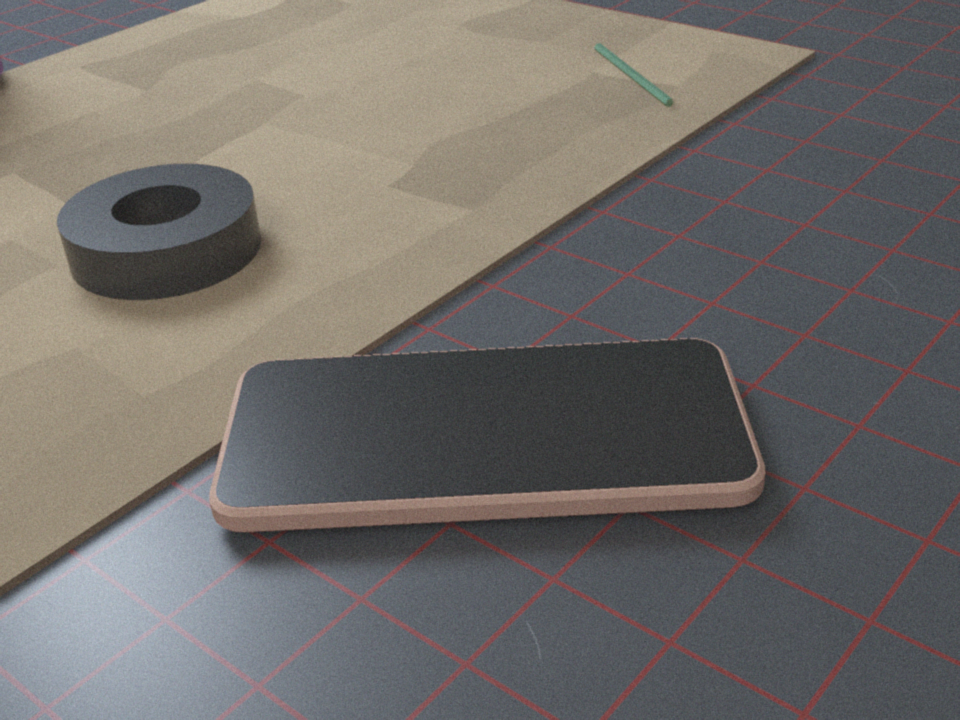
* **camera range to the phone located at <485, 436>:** 31.7 centimetres
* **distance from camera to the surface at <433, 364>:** 34.7 centimetres
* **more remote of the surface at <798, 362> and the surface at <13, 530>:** the surface at <798, 362>
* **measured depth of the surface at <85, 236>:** 40.2 centimetres
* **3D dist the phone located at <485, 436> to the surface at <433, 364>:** 3.9 centimetres
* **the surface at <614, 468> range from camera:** 30.4 centimetres
